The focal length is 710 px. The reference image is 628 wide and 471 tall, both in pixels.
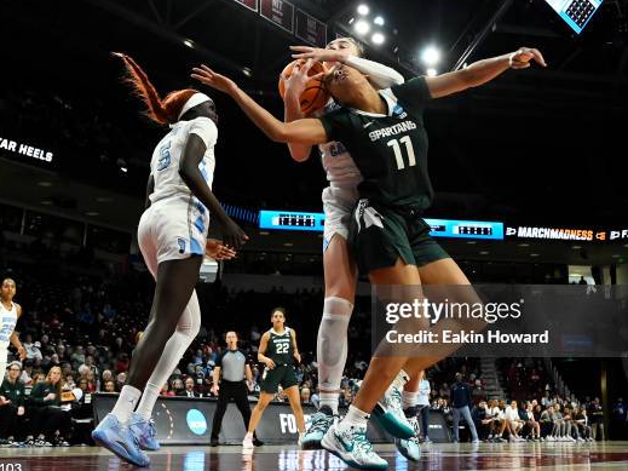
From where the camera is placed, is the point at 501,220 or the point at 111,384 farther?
the point at 501,220

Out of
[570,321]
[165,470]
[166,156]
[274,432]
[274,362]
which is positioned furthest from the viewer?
[570,321]

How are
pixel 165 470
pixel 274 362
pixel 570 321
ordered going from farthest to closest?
pixel 570 321 > pixel 274 362 > pixel 165 470

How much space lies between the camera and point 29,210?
24.1 m

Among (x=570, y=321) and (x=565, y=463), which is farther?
(x=570, y=321)

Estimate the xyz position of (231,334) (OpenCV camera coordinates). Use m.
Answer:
(-1.15, 1.39, 9.85)

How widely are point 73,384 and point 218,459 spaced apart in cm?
729

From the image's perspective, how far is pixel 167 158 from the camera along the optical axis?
3.65 m

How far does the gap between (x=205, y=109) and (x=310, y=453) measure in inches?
108

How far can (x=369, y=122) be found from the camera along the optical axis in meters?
3.50

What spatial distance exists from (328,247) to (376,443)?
8.63 m

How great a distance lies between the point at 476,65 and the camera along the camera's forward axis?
370cm

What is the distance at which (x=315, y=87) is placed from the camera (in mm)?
3835

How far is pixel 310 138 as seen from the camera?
3309 millimetres

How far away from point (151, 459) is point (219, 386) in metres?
5.98

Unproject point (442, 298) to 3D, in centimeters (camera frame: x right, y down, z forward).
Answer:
(65, 32, 361)

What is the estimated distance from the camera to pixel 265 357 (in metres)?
8.64

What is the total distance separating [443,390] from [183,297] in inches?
684

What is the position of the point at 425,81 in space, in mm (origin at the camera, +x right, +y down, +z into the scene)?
(598, -826, 3809)

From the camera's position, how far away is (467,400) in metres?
15.8

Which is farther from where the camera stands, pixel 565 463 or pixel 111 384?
pixel 111 384

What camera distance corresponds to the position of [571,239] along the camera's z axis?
27.2m

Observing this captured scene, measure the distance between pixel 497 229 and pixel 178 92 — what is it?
78.5ft
